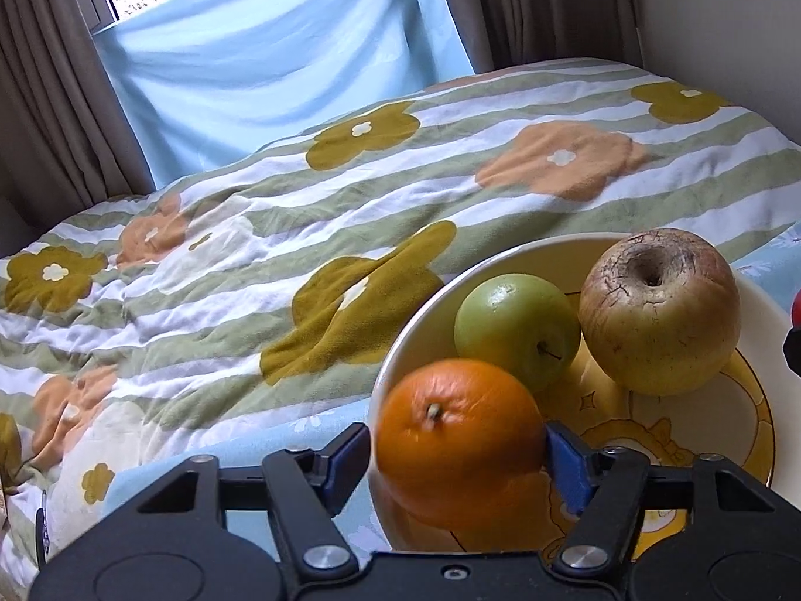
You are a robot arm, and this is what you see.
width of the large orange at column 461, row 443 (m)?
About 0.053 m.
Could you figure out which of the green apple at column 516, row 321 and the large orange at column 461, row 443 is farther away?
The green apple, it's more distant.
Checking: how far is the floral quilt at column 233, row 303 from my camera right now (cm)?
Close to 64.1 cm.
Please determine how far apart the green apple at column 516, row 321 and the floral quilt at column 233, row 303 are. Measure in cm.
Approximately 60.3 cm.
